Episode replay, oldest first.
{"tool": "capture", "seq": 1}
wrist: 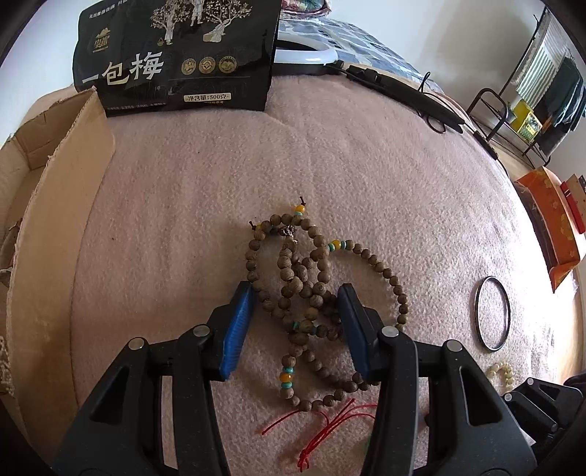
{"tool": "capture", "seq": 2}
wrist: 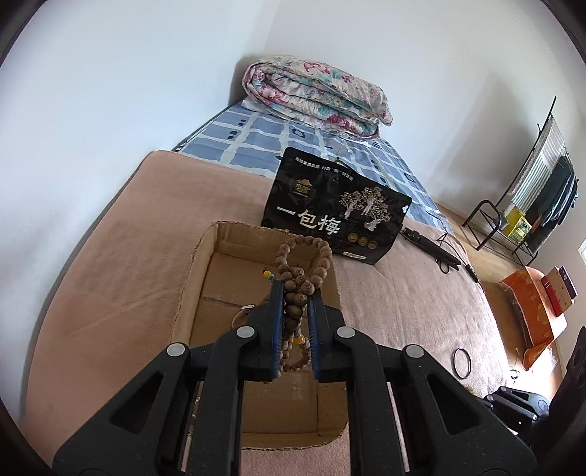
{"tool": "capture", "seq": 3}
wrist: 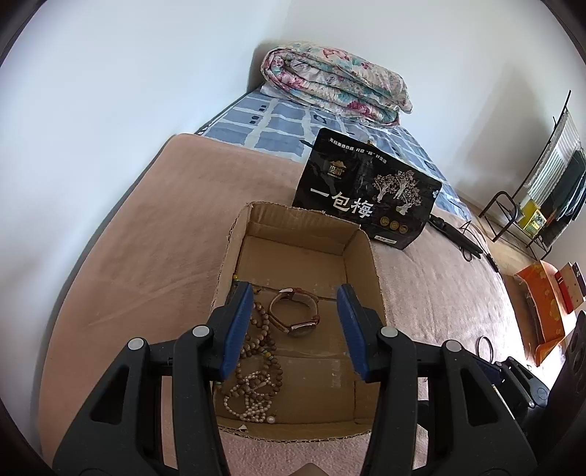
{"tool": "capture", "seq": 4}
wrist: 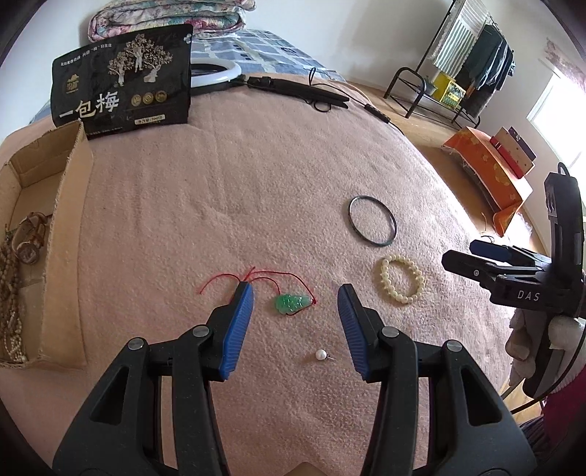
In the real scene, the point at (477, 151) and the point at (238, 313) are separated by 171.6 cm, point to point.
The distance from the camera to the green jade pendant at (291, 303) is 17.9 cm.
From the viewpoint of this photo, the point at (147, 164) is 21.8 cm away.
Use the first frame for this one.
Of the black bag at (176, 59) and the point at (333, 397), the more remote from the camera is the black bag at (176, 59).
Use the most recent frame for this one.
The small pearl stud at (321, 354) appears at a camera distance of 16.0 cm.
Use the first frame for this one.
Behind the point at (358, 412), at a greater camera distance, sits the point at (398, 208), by 7.3 cm.
